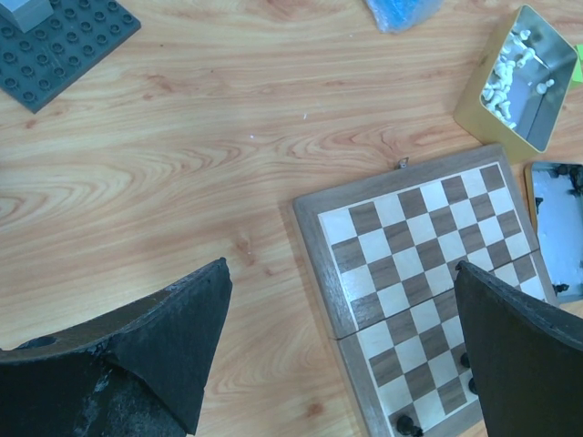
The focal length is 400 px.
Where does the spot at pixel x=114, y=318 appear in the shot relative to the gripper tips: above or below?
below
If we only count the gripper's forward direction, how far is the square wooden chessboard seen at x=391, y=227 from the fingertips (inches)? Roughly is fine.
about 7 in
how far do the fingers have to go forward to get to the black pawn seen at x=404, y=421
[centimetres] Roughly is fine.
about 1 cm
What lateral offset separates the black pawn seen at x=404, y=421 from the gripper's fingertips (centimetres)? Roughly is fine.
6 cm right
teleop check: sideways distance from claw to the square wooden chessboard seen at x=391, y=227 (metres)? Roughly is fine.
0.05 m right
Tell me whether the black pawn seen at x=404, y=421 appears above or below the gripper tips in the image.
below
